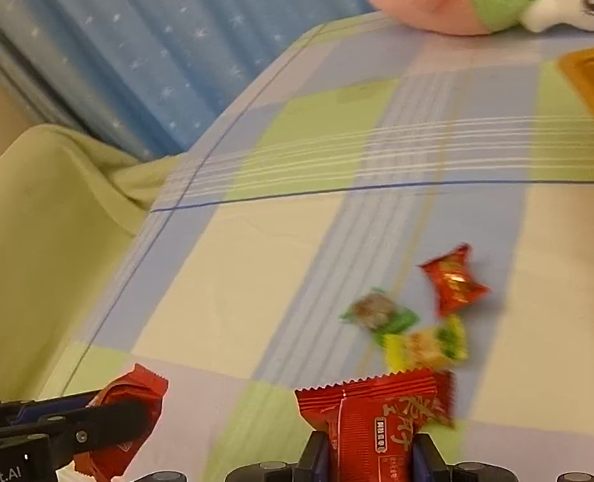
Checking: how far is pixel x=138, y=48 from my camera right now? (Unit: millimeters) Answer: 1088
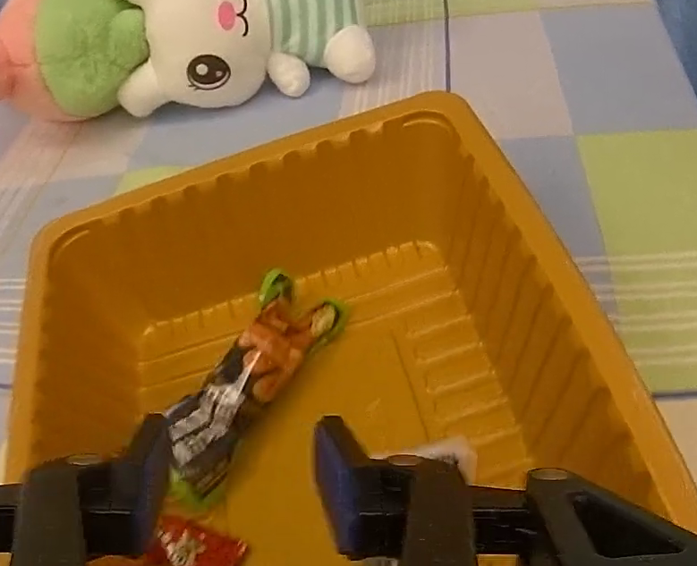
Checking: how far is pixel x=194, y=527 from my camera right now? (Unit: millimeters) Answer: 238
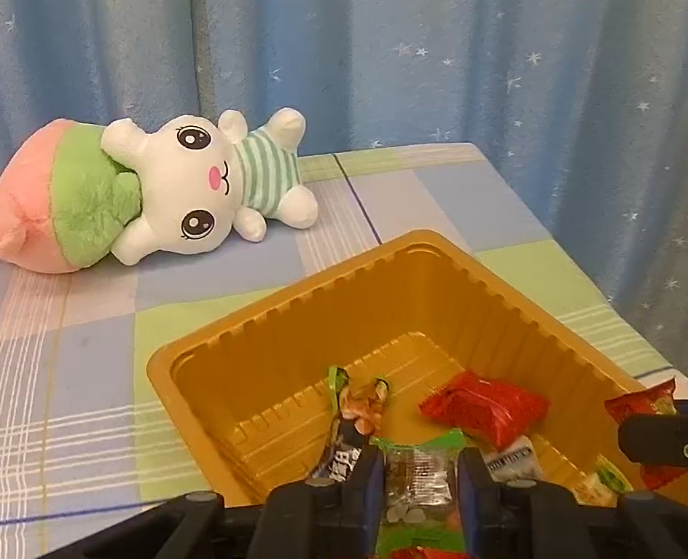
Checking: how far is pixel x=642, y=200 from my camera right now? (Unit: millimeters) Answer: 776
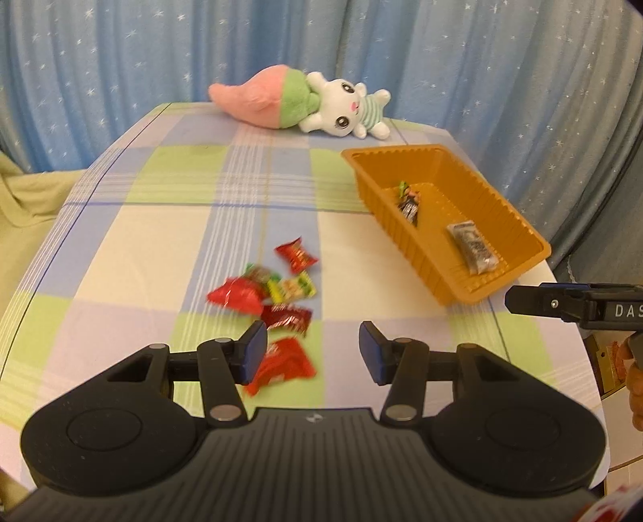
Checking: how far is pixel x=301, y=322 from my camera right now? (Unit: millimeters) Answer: 286
